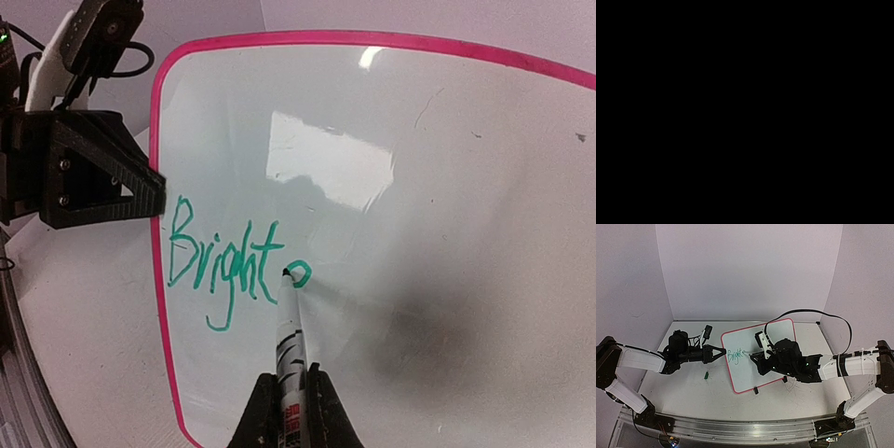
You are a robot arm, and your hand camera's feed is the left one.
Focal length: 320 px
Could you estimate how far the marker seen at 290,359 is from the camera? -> 96mm
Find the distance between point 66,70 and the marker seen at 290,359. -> 191mm
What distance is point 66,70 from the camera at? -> 140mm
